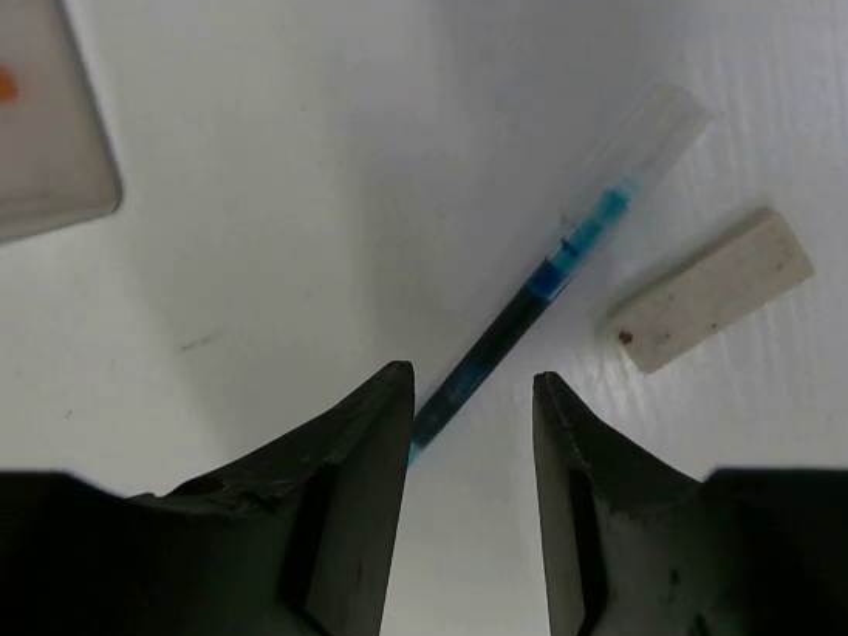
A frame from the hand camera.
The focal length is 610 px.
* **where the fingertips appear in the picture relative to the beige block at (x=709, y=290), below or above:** below
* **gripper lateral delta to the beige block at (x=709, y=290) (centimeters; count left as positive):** -7
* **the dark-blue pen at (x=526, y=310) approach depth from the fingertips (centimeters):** 3
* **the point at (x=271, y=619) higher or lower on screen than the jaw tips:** lower
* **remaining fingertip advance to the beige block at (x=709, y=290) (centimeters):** 3
